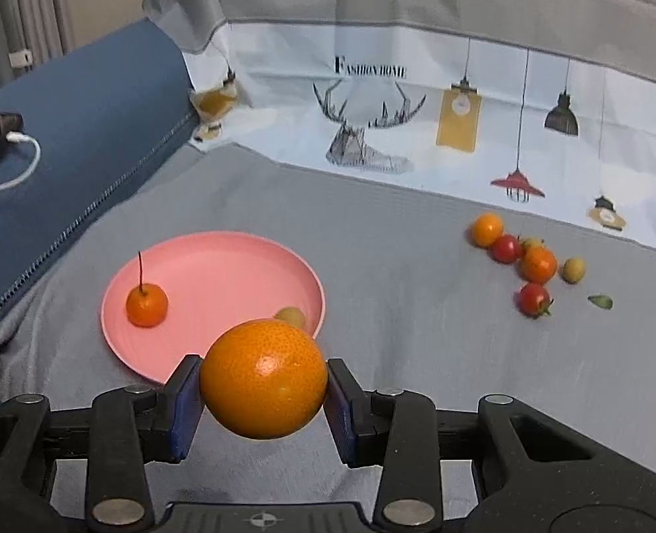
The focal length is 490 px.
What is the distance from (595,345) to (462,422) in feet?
1.387

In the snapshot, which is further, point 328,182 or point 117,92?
point 328,182

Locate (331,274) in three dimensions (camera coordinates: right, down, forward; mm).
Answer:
(3, 8, 508)

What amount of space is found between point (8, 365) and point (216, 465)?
0.653 feet

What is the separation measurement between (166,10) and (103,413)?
0.824 metres

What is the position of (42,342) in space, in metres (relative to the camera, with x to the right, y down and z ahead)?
(-0.249, 0.069, 0.379)

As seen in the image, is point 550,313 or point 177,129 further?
point 177,129

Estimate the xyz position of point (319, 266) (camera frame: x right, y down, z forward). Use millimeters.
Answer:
(-9, 0, 517)

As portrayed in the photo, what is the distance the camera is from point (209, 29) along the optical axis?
690 millimetres

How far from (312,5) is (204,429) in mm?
638

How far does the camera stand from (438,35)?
26.81 inches

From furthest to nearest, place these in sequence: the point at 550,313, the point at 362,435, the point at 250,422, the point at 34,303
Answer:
the point at 550,313, the point at 34,303, the point at 250,422, the point at 362,435

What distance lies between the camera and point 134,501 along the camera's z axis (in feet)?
0.191

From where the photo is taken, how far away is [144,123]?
1.963 ft

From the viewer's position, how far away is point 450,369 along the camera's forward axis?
0.414 m

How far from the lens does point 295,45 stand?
733 millimetres

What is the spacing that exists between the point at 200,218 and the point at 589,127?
0.603 metres

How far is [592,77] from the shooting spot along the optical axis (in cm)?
66.1

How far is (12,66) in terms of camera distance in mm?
774

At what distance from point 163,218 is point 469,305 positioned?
0.346 m

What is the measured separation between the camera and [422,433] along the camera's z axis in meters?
0.083

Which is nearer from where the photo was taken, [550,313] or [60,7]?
[550,313]

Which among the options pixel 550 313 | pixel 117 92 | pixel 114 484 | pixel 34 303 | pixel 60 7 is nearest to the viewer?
pixel 114 484
